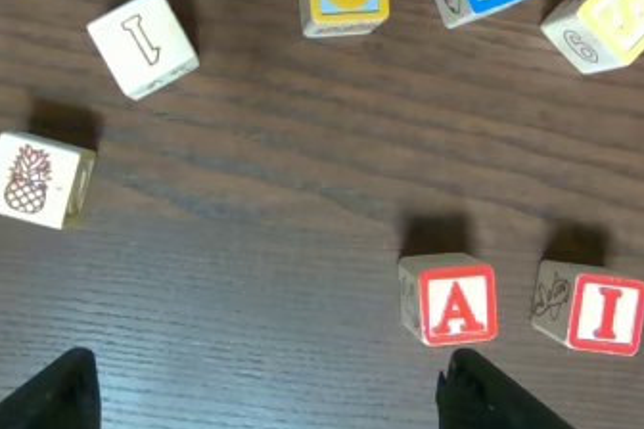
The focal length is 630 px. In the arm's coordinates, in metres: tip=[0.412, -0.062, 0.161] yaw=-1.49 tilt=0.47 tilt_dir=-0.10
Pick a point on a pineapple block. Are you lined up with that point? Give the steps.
Pineapple block: pixel (41, 167)
Where the gripper would land: (227, 247)
Error right in the picture: about -0.069 m
Error up in the picture: about 0.034 m
Picture right, in the arm's axes = (cos(yaw), sin(yaw)) = (cos(-1.49), sin(-1.49)) = (0.081, -0.997)
Picture up, in the arm's axes = (-sin(yaw), cos(yaw)) = (0.997, 0.081)
Move = error right * picture right + error up * picture up = -0.069 * (0.081, -0.997) + 0.034 * (0.997, 0.081) = (0.028, 0.072) m
Target = tip + move = (0.412, -0.062) + (0.028, 0.072) = (0.440, 0.010) m
Length of the move = sqrt(0.028^2 + 0.072^2) = 0.077 m
Lined up (within 0.02 m)? 0.077 >= 0.02, so no
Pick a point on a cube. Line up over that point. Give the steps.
Cube: pixel (612, 18)
Where the gripper would land: (227, 247)
Error right in the picture: about 0.147 m
Error up in the picture: about 0.092 m
Picture right, in the arm's axes = (cos(yaw), sin(yaw)) = (cos(-1.49), sin(-1.49)) = (0.081, -0.997)
Picture up, in the arm's axes = (-sin(yaw), cos(yaw)) = (0.997, 0.081)
Move = error right * picture right + error up * picture up = 0.147 * (0.081, -0.997) + 0.092 * (0.997, 0.081) = (0.104, -0.139) m
Target = tip + move = (0.412, -0.062) + (0.104, -0.139) = (0.516, -0.201) m
Length of the move = sqrt(0.104^2 + (-0.139)^2) = 0.174 m
Lined up before the move (within 0.02 m)? 0.174 >= 0.02, so no
